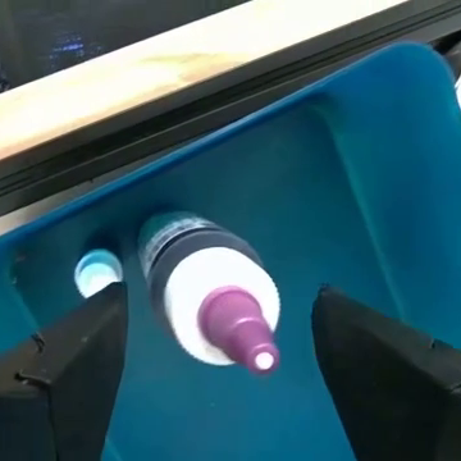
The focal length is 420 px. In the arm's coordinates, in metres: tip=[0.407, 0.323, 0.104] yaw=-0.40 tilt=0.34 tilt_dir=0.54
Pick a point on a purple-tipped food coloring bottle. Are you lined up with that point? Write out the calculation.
Purple-tipped food coloring bottle: at (210, 299)
Going straight down, the gripper lands at: (228, 306)
Error right in the picture: about -0.007 m
Error up in the picture: about 0.005 m
Picture right, in the arm's axes = (cos(yaw), sin(yaw)) = (cos(-0.40), sin(-0.40)) = (0.921, -0.389)
Picture up, in the arm's axes = (-sin(yaw), cos(yaw)) = (0.389, 0.921)
Move = error right * picture right + error up * picture up = -0.007 * (0.921, -0.389) + 0.005 * (0.389, 0.921) = (-0.005, 0.007) m
Goal = tip + move = (0.407, 0.323) + (-0.005, 0.007) = (0.402, 0.330) m
Distance to move = sqrt((-0.005)^2 + 0.007^2) = 0.009 m
Lined up (within 0.02 m)? 0.009 < 0.02, so yes
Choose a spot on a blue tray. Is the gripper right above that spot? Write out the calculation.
Blue tray: at (379, 192)
Going straight down, the gripper lands at: (228, 306)
Error right in the picture: about 0.095 m
Error up in the picture: about 0.032 m
Picture right, in the arm's axes = (cos(yaw), sin(yaw)) = (cos(-0.40), sin(-0.40)) = (0.921, -0.389)
Picture up, in the arm's axes = (-sin(yaw), cos(yaw)) = (0.389, 0.921)
Move = error right * picture right + error up * picture up = 0.095 * (0.921, -0.389) + 0.032 * (0.389, 0.921) = (0.100, -0.007) m
Goal = tip + move = (0.407, 0.323) + (0.100, -0.007) = (0.507, 0.316) m
Distance to move = sqrt(0.100^2 + (-0.007)^2) = 0.100 m
Lined up (within 0.02 m)? 0.100 >= 0.02, so no
